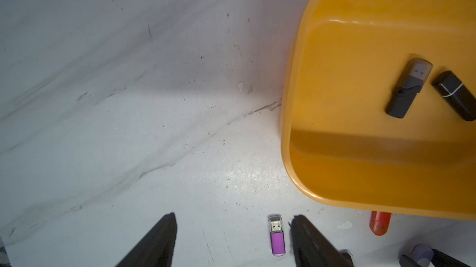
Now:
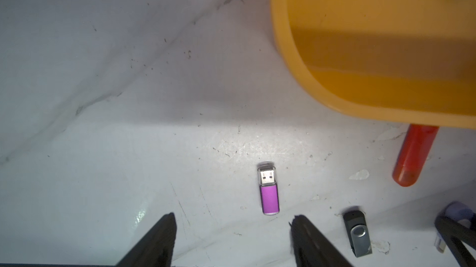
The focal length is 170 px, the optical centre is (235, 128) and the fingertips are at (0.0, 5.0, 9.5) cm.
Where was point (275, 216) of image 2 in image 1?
[282, 256]
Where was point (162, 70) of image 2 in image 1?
[204, 151]
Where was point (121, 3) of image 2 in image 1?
[183, 112]
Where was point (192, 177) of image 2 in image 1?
[218, 224]
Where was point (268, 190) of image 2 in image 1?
[276, 235]
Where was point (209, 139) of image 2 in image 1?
[233, 197]
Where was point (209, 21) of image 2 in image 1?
[238, 123]
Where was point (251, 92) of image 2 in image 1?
[264, 166]
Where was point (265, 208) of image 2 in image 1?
[274, 250]
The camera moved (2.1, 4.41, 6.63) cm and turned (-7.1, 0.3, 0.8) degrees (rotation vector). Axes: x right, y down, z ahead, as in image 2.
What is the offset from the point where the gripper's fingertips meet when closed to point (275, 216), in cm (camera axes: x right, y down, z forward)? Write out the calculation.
Same point in image 1: (282, 256)
Lens distortion: small
Without the rotation = (282, 256) rotated by (7.1, -0.3, -0.8) degrees = (279, 225)
Disparity in y = 225 - 216 = 9 px, too small to triangulate
Depth ~ 17.9 cm
Right of the camera ~ 4.2 cm
Down from the camera ~ 8.6 cm
Offset = (right, down, depth) - fingertips = (4.2, 8.6, 17.9) - (0.0, 5.0, 9.5) = (4.2, 3.6, 8.4) cm
If I closed now, would that point be between the fingertips? no
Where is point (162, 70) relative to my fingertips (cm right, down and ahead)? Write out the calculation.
Same point in image 1: (204, 151)
Lens distortion: small, but non-square pixels can throw off triangulation
Depth ~ 13.5 cm
Right of the camera ~ -5.8 cm
Down from the camera ~ -4.3 cm
Offset = (right, down, depth) - fingertips = (-5.8, -4.3, 13.5) - (0.0, 5.0, 9.5) = (-5.8, -9.3, 4.0) cm
If I closed now, would that point be between the fingertips? no
